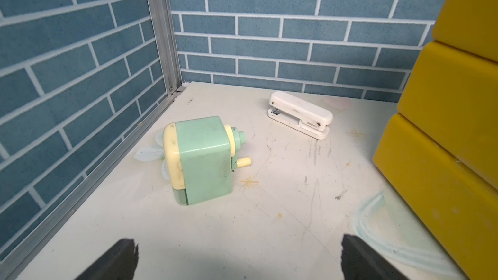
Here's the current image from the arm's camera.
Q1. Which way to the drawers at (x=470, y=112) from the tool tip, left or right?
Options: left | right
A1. right

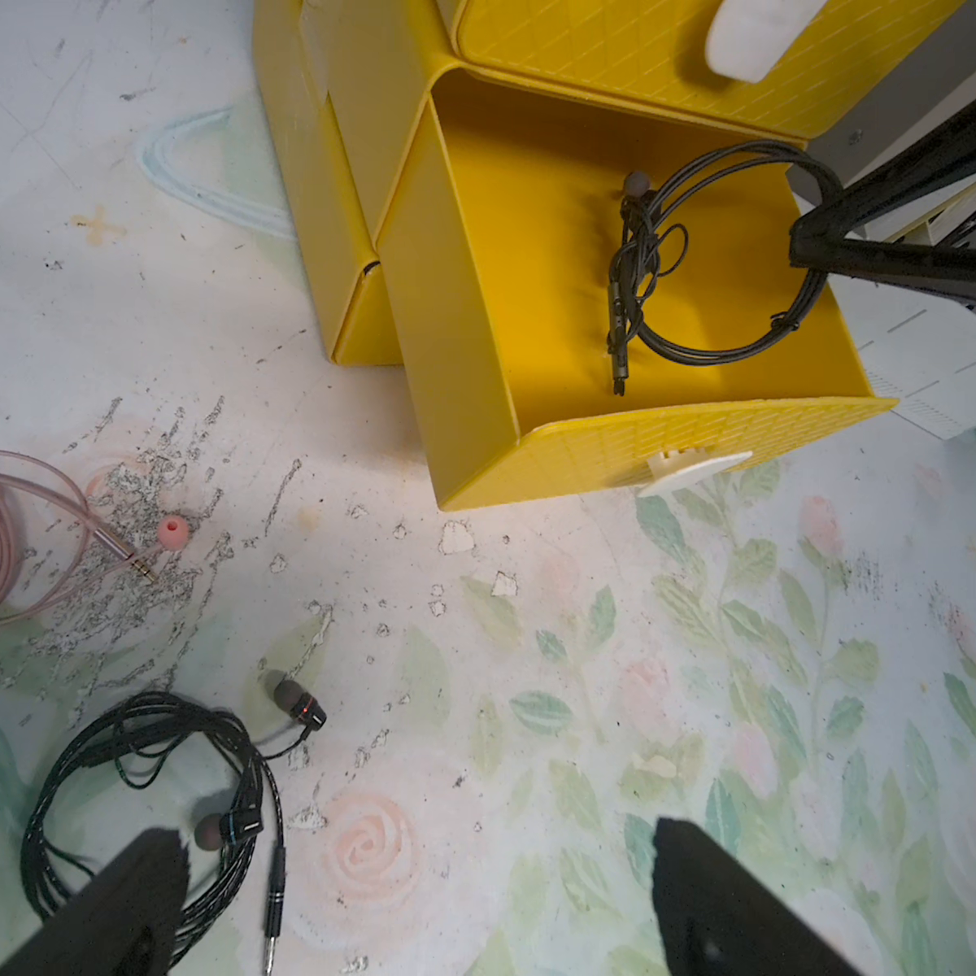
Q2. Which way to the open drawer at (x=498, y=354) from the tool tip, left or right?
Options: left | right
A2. right

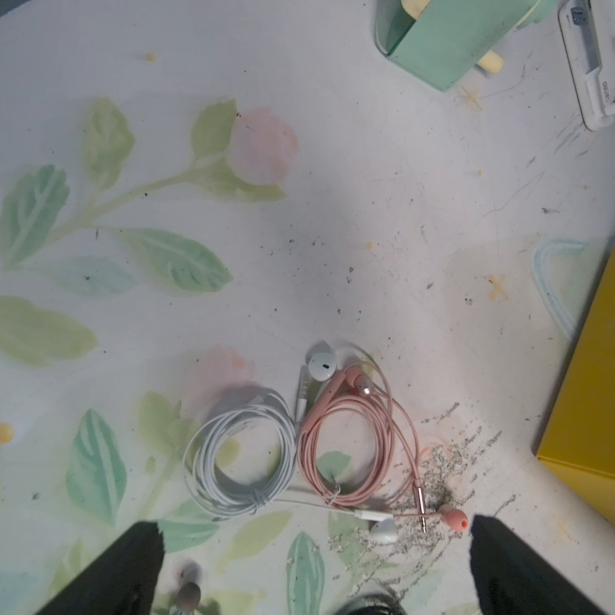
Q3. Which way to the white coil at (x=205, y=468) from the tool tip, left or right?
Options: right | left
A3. left

